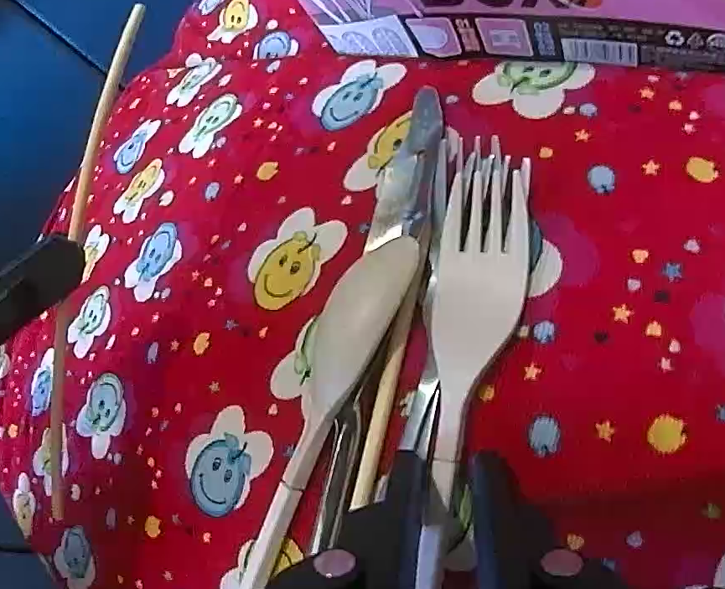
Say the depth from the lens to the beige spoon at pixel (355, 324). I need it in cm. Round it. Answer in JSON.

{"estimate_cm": 14}

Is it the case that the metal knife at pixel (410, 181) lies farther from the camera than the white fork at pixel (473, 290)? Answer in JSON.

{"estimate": true}

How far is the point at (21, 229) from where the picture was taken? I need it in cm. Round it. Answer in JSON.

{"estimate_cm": 71}

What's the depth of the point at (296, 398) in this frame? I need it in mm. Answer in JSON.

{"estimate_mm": 157}

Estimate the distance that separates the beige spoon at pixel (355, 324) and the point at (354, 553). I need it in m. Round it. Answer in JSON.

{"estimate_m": 0.07}

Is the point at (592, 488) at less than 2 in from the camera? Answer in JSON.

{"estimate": false}

